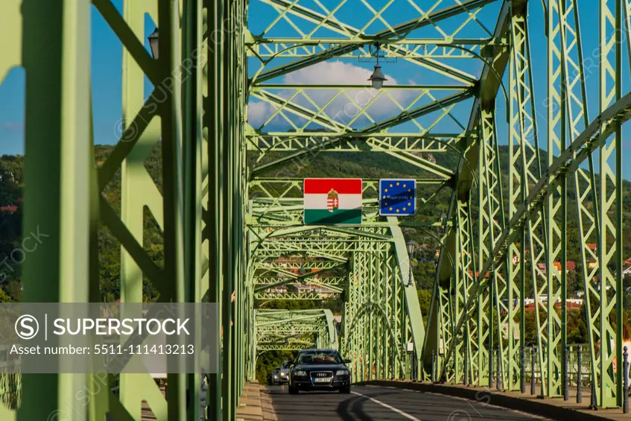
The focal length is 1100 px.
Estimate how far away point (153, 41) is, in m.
11.742
